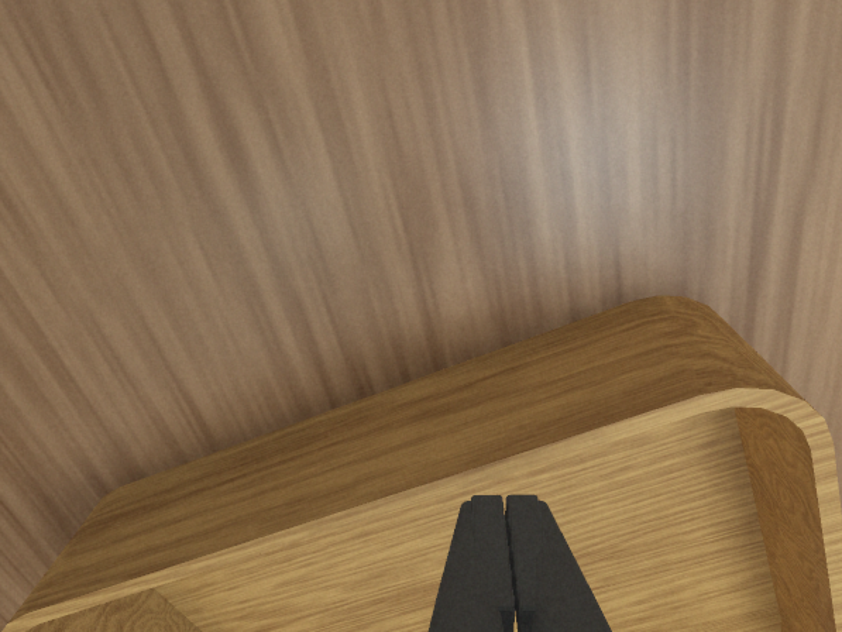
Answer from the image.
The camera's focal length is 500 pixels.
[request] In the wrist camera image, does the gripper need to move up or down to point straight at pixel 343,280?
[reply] Up.
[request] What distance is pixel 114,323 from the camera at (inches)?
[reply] 7.0 inches.
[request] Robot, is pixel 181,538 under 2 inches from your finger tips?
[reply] No.
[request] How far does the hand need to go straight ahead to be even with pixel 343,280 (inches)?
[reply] 3.0 inches.
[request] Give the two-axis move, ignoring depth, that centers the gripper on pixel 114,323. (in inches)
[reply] Left by 5.1 inches, up by 0.1 inches.
